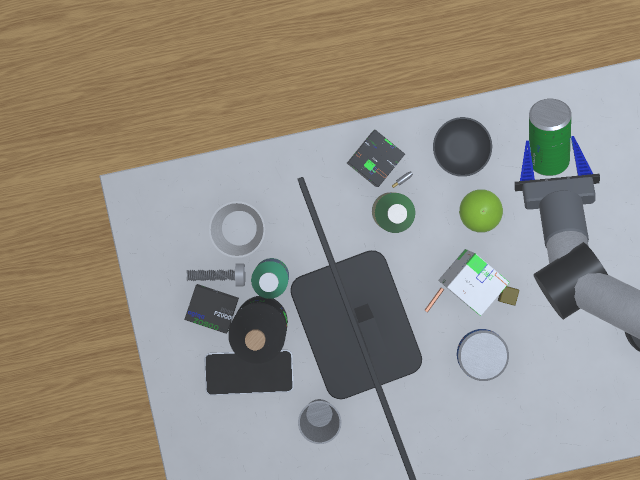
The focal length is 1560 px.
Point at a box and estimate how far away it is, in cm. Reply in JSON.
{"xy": [375, 158], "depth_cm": 249.8}
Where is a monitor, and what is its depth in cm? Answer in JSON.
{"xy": [337, 331], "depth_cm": 262.3}
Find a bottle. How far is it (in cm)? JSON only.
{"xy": [258, 330], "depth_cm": 232.6}
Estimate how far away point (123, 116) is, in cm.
335.2
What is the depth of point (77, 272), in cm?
336.4
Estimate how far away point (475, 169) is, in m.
2.61
